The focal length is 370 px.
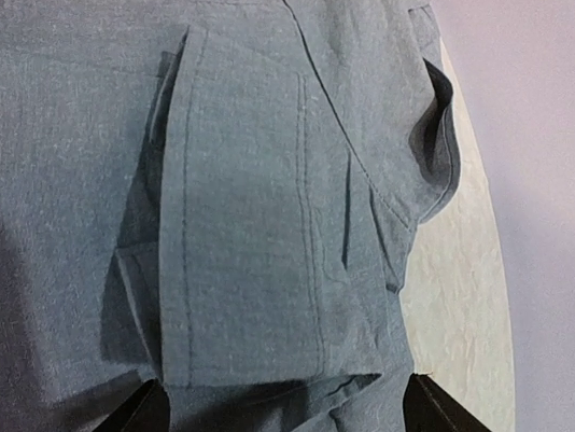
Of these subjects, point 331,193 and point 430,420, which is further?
point 331,193

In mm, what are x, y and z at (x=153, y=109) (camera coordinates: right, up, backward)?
(-47, 38, -121)

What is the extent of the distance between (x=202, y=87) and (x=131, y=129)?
0.092ft

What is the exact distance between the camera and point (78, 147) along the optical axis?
0.10 m

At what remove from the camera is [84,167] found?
0.10 metres

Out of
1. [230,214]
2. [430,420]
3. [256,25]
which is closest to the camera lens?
[430,420]

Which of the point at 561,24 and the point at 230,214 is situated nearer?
the point at 230,214

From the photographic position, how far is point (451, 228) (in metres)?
0.26

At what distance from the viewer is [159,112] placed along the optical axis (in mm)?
121

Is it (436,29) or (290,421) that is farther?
(436,29)

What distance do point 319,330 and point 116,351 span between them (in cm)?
6.2

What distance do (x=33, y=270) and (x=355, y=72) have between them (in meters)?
0.17

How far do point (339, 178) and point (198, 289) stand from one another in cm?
11.3

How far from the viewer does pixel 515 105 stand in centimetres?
32.1

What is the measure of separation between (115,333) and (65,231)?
0.113 ft

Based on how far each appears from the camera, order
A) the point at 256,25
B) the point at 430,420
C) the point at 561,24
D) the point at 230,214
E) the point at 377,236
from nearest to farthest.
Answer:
the point at 430,420, the point at 230,214, the point at 256,25, the point at 377,236, the point at 561,24

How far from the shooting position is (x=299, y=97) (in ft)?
0.44

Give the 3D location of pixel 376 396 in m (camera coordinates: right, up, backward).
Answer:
(0.046, -0.094, -0.172)

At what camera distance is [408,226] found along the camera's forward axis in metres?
0.19

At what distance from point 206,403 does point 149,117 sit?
10.0cm

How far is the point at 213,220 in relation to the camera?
0.314 ft

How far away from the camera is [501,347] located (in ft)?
0.99

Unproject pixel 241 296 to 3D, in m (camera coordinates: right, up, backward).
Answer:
(-0.011, -0.020, -0.090)
